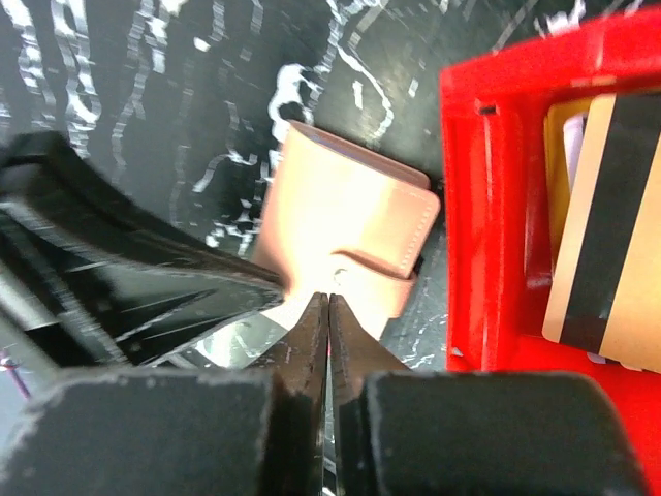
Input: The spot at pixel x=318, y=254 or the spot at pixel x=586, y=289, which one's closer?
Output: the spot at pixel x=586, y=289
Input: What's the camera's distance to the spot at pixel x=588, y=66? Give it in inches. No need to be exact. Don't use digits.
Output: four inches
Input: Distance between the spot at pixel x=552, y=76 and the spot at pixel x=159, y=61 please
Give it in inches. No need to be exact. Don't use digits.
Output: eight inches
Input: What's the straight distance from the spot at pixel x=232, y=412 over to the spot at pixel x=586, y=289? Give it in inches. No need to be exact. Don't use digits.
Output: six inches
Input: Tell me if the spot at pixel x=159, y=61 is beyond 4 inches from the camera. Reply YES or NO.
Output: YES
